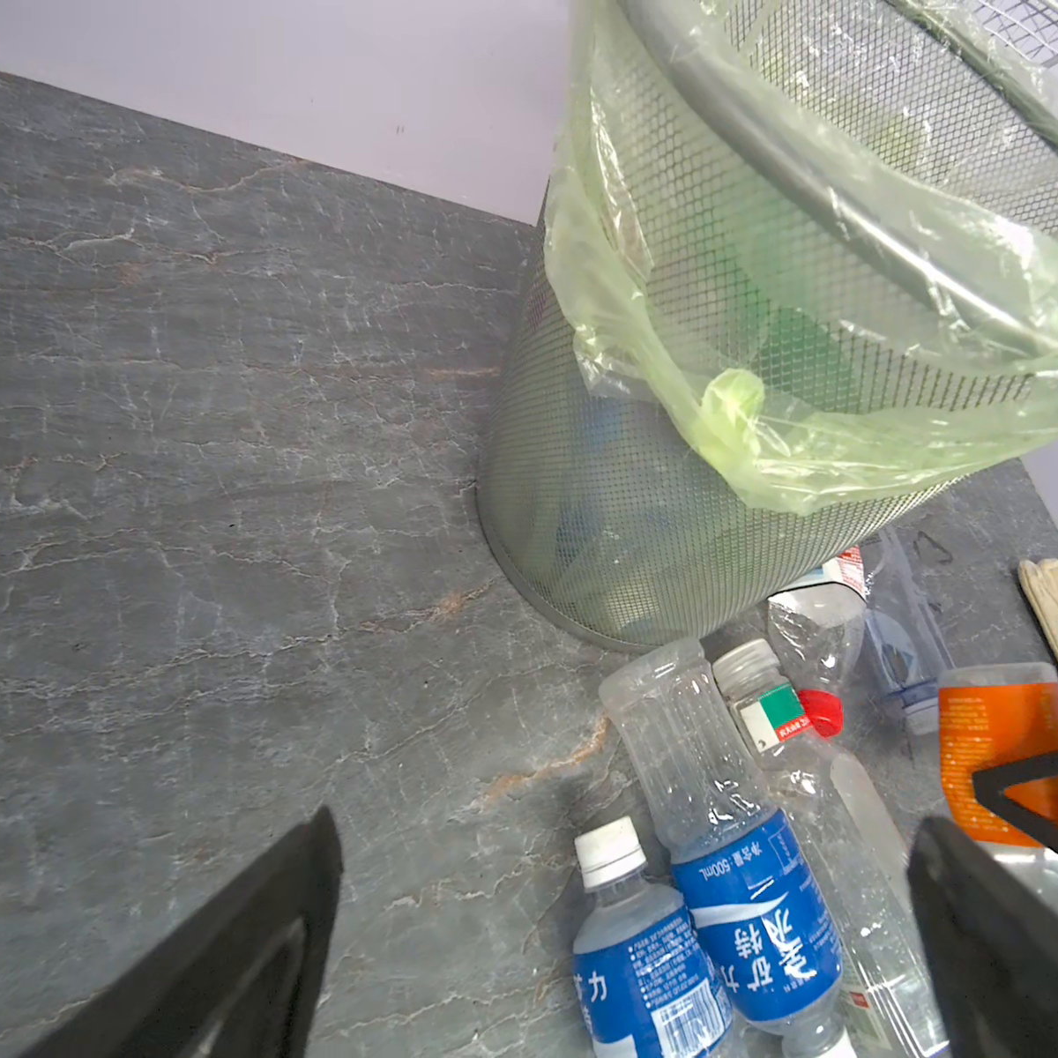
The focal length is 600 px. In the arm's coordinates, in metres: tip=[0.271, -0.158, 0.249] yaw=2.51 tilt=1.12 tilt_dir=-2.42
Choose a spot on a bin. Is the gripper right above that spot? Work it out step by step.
Bin: at (669, 475)
Where the gripper would land: (396, 932)
Error right in the image ~ 0.058 m
Error up in the image ~ 0.139 m
Image right, in the arm's axes = (cos(yaw), sin(yaw)) = (cos(2.51), sin(2.51)) = (-0.807, 0.590)
Image up, in the arm's axes = (-sin(yaw), cos(yaw)) = (-0.590, -0.807)
Move = error right * image right + error up * image up = 0.058 * (-0.807, 0.590) + 0.139 * (-0.590, -0.807) = (-0.129, -0.078) m
Target = tip + move = (0.271, -0.158) + (-0.129, -0.078) = (0.142, -0.236) m
Distance to move = sqrt((-0.129)**2 + (-0.078)**2) = 0.151 m
Lined up (within 0.02 m)? 0.151 >= 0.02, so no
